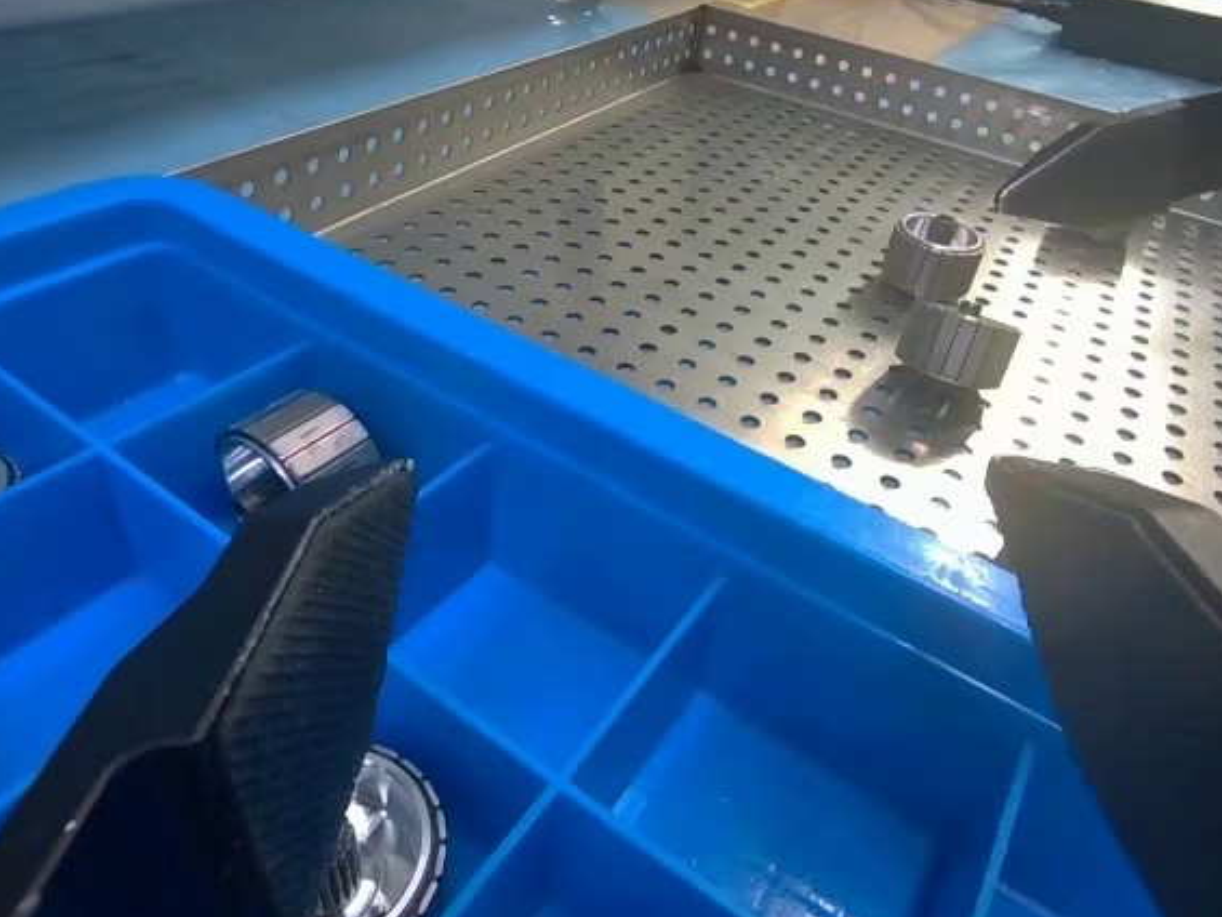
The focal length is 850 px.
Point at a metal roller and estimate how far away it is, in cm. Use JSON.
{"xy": [931, 262], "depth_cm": 32.3}
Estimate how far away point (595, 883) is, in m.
0.126
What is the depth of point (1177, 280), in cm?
37.5
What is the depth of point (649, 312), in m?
0.307
